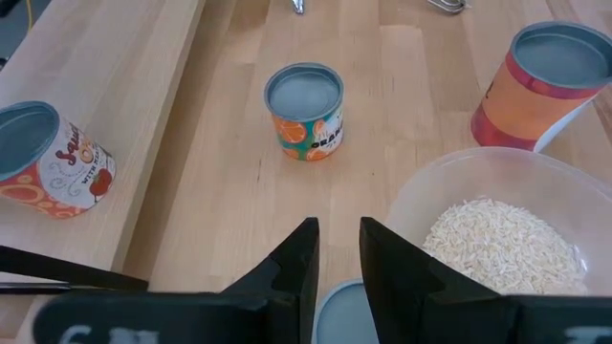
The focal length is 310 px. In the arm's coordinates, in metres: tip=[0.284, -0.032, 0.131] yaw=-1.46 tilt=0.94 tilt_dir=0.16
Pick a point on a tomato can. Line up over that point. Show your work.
Tomato can: at (553, 75)
Where the gripper would land: (336, 296)
Gap right in the image: about 0.153 m
Gap up in the image: about 0.126 m
Image right, in the arm's axes = (cos(yaw), sin(yaw)) = (cos(-1.46), sin(-1.46)) = (0.111, -0.994)
Image up, in the arm's axes = (-sin(yaw), cos(yaw)) = (0.994, 0.111)
Move = gap right * image right + gap up * image up = 0.153 * (0.111, -0.994) + 0.126 * (0.994, 0.111) = (0.142, -0.138) m
Goal = tip + move = (0.284, -0.032) + (0.142, -0.138) = (0.426, -0.170) m
Length of the move = sqrt(0.142^2 + (-0.138)^2) = 0.198 m
Already lined up (within 0.02 m)? 0.198 >= 0.02, so no
